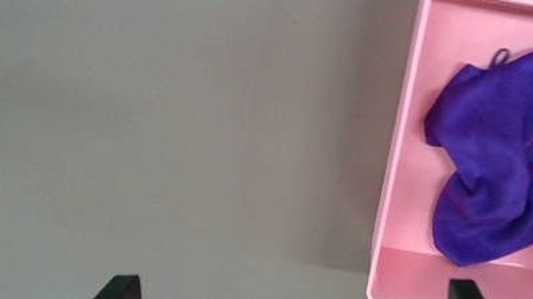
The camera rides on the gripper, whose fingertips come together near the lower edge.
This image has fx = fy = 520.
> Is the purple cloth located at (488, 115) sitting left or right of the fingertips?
Right.
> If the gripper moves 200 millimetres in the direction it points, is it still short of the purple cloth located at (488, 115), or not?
Yes.
